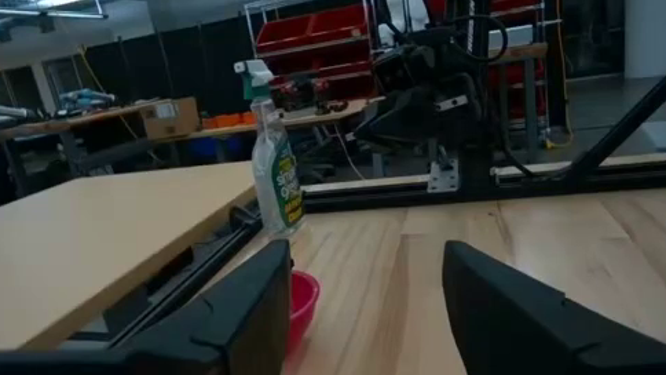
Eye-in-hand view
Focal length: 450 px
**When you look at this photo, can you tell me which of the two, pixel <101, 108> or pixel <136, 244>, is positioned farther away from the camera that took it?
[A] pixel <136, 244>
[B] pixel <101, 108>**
B

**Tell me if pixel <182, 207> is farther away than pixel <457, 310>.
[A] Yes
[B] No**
A

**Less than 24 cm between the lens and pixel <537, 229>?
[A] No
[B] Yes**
A

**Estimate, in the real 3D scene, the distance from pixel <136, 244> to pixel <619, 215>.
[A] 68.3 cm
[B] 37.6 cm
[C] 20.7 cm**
A

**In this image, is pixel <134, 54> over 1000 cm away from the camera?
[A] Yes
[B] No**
B

